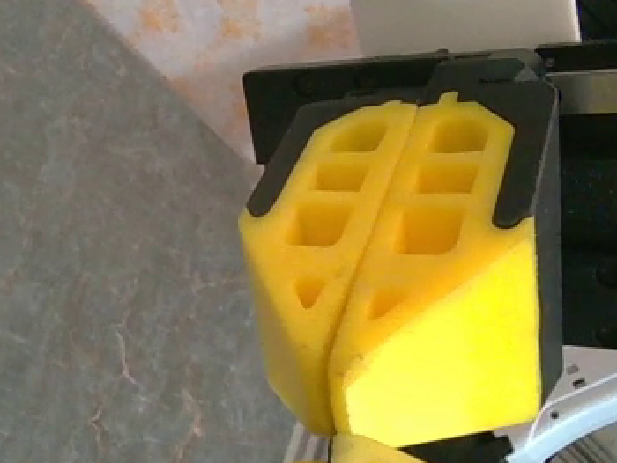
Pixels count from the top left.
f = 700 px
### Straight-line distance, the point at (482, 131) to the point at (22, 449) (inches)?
14.5

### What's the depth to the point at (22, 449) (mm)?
398

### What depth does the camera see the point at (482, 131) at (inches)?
4.8

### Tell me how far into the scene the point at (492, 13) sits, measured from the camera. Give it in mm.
156

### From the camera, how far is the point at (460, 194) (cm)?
11.0

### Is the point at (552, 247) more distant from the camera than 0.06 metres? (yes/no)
Yes

